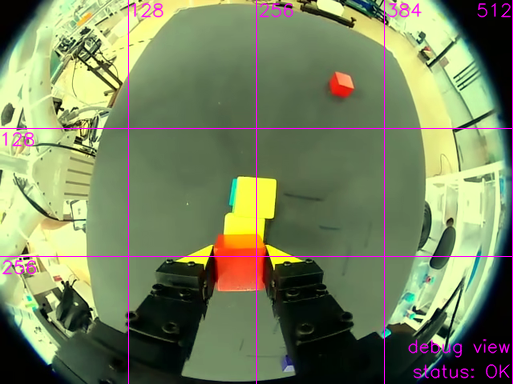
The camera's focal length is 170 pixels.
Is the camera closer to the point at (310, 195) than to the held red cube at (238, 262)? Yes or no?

No

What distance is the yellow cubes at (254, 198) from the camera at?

About 125 millimetres

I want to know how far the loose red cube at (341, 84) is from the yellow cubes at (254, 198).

About 230 millimetres

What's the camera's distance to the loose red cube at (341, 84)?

About 195 millimetres

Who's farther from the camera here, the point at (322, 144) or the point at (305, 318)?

The point at (322, 144)

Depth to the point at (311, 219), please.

About 208 millimetres

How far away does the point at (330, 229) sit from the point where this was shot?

About 206 millimetres

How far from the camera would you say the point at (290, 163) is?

About 214 millimetres

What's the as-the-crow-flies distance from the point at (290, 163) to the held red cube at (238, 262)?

About 156 millimetres

